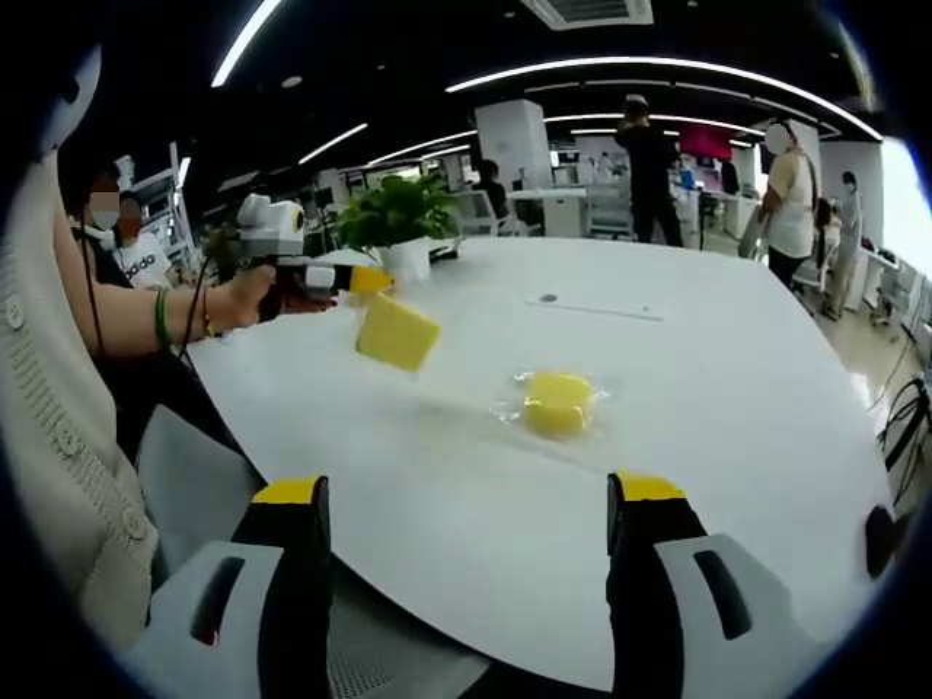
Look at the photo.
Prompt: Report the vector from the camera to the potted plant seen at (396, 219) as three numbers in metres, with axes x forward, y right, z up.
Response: (0.733, -0.185, 0.324)

